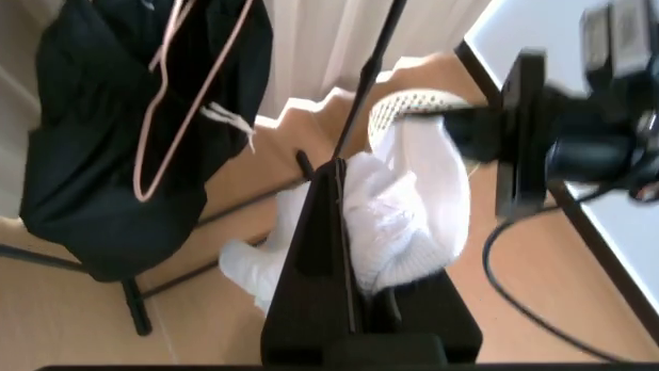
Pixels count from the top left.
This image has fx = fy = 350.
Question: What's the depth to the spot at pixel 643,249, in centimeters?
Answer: 132.4 cm

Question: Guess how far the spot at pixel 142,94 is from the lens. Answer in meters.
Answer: 0.356 m

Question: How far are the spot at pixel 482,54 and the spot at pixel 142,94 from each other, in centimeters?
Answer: 167.8 cm

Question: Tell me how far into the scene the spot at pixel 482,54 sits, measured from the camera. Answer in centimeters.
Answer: 166.1 cm

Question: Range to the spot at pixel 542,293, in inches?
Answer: 56.0 in

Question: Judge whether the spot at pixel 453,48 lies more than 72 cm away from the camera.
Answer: yes

